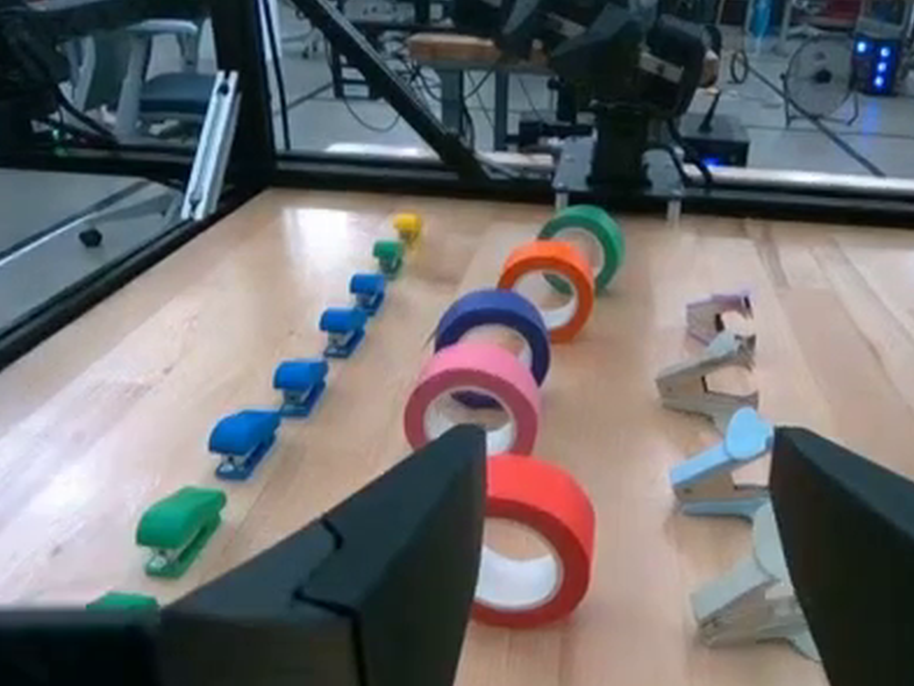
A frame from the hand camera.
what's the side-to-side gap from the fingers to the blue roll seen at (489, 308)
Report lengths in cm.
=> left by 5.0
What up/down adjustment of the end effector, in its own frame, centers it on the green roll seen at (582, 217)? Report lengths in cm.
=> down by 5.2
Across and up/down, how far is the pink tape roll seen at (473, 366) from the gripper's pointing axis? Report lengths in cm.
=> left by 5.1, down by 7.2
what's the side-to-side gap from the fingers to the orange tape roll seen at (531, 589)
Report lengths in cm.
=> left by 2.4
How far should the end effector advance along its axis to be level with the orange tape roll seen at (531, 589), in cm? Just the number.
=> 13.4
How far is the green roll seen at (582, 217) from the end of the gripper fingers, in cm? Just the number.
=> 42.8
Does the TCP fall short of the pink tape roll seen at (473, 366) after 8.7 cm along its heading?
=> yes
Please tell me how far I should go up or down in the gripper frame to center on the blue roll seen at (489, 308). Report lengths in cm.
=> down by 6.7
